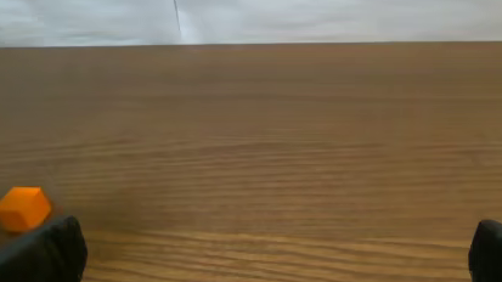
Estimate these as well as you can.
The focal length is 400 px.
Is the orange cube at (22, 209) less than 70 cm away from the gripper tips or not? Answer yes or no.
yes

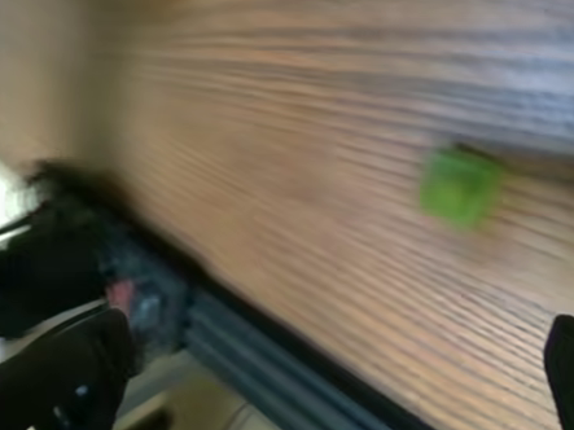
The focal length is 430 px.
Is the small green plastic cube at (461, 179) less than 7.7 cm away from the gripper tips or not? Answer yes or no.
no

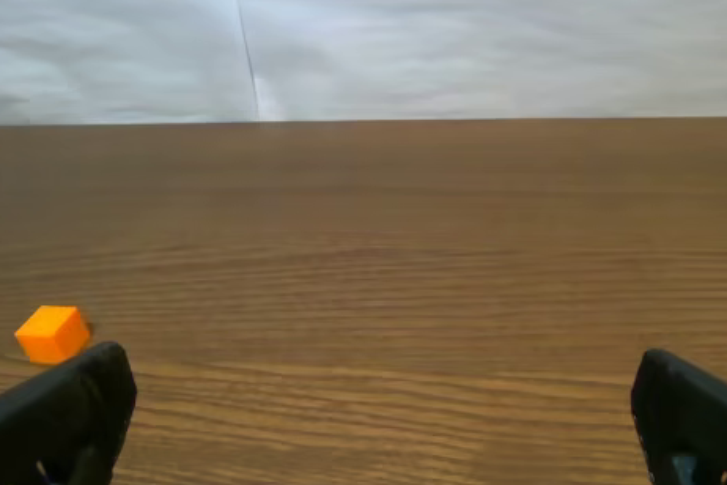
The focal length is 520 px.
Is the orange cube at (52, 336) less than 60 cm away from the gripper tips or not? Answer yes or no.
yes

